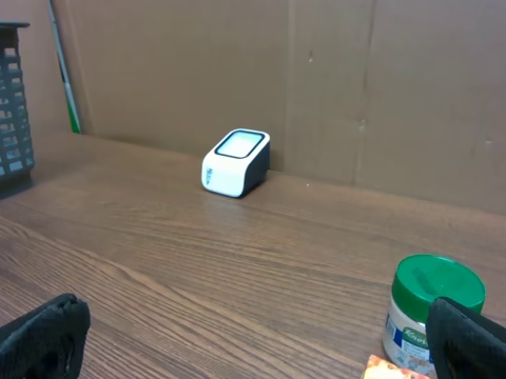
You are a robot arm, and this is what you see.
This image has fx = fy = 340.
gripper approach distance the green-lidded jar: 148 mm
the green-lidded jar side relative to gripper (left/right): right
